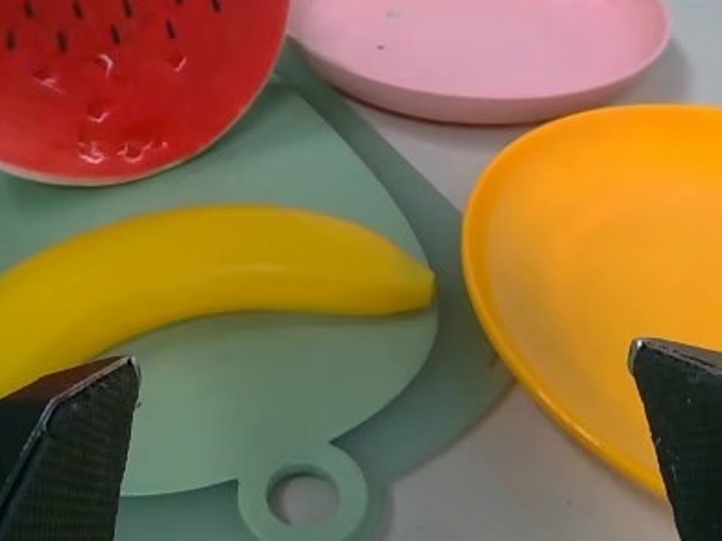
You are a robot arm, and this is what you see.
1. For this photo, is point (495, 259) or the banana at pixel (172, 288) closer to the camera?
The banana at pixel (172, 288)
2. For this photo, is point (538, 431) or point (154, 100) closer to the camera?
Point (538, 431)
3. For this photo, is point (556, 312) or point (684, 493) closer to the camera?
Point (684, 493)
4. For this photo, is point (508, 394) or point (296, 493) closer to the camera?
Point (296, 493)
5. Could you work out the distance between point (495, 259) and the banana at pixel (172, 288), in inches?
4 inches
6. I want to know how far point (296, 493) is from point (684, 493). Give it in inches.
5 inches
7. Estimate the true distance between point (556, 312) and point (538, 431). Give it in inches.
2 inches
